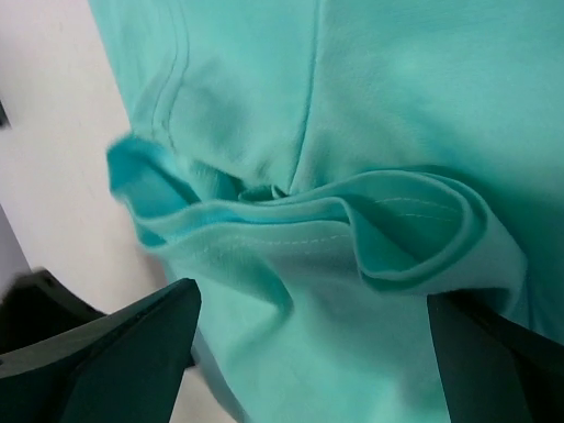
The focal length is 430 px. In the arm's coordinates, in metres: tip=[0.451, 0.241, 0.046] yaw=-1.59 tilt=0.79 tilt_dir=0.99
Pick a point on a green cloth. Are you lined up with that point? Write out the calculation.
Green cloth: at (315, 113)
Where the gripper would land, going straight down: (350, 266)
Gap right in the picture ≈ -0.016 m
Gap up in the picture ≈ 0.055 m
Picture right, in the arm's axes = (cos(yaw), sin(yaw)) = (cos(-1.59), sin(-1.59)) = (-0.019, -1.000)
Picture up, in the arm's axes = (-sin(yaw), cos(yaw)) = (1.000, -0.019)
Move = gap right × picture right + gap up × picture up = -0.016 × (-0.019, -1.000) + 0.055 × (1.000, -0.019) = (0.055, 0.015) m
Target = tip + move = (0.451, 0.241) + (0.055, 0.015) = (0.506, 0.256) m
Length of the move = √(0.055² + 0.015²) = 0.057 m
Lined up (within 0.02 m)? 0.057 ≥ 0.02, so no
